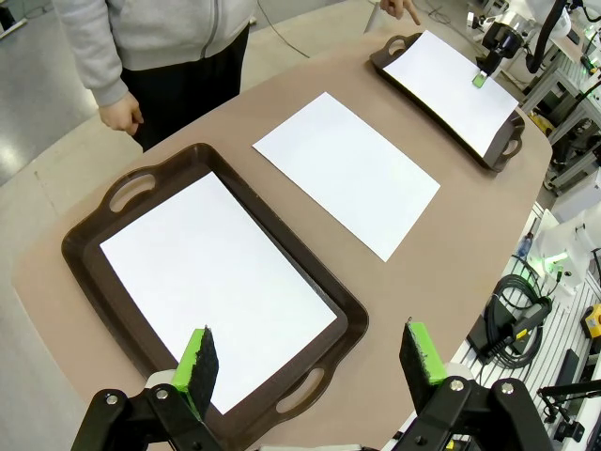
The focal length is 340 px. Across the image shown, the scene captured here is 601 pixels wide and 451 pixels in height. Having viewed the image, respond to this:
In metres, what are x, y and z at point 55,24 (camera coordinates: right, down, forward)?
(-1.881, -1.578, 1.763)

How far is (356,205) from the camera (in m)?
0.561

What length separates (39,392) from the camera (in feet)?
3.218

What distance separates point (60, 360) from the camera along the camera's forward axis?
0.374 m

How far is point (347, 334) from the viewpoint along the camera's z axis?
0.465m

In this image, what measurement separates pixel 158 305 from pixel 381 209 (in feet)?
1.268

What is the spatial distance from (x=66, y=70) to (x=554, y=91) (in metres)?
3.466

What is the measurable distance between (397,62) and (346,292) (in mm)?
591

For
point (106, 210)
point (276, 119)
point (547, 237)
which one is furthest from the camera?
point (547, 237)

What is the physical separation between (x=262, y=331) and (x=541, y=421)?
16.08 inches

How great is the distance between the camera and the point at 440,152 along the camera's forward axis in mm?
653

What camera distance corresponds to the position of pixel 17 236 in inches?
47.29

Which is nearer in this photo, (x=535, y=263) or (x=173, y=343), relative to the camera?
(x=173, y=343)

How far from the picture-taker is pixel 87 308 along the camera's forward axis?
0.413 m

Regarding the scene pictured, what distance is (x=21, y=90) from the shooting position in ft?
4.892

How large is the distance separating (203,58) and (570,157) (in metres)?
2.513

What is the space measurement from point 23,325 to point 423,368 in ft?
5.255

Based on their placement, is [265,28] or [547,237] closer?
[547,237]

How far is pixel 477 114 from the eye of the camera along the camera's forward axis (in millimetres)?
730

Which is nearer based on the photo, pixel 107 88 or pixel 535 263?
pixel 107 88

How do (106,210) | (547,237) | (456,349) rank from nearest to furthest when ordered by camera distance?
(106,210) → (456,349) → (547,237)

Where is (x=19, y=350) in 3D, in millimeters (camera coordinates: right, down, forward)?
(-1197, 517, 1017)

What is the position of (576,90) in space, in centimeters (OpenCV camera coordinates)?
(165.1, -83.0, 140.9)
